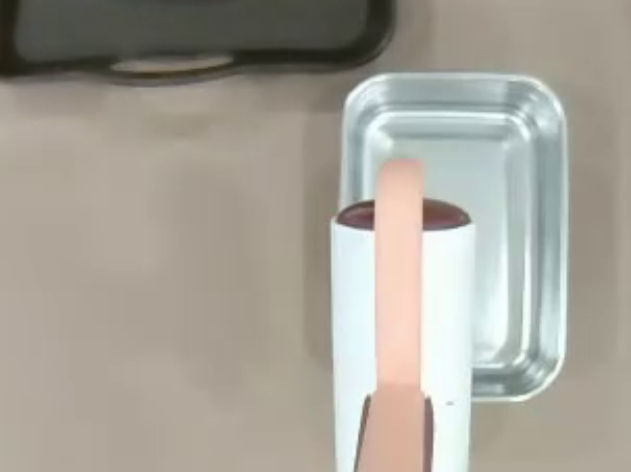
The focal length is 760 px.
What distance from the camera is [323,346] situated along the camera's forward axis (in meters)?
0.474

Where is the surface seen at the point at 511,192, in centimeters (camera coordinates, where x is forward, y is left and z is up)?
(46.7, -12.3, 2.9)

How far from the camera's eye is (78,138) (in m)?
0.501

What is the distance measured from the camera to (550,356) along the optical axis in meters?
0.415

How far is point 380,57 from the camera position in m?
0.483

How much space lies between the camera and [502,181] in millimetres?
469

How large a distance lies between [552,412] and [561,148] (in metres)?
0.170

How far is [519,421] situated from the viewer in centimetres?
46.0

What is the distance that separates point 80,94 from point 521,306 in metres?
0.328

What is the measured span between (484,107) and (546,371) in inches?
6.45

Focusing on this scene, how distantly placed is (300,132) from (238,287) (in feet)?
0.353

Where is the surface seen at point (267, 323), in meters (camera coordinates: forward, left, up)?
(0.479, 0.031, -0.055)

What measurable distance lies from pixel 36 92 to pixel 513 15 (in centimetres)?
32.9

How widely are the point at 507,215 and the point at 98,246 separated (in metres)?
0.267

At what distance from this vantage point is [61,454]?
0.487 m

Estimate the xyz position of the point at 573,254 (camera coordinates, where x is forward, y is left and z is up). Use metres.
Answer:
(0.464, -0.164, -0.010)

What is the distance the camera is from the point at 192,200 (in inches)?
19.26

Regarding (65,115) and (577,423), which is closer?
(577,423)

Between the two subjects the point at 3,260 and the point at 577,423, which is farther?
the point at 3,260

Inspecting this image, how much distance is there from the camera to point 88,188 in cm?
49.7
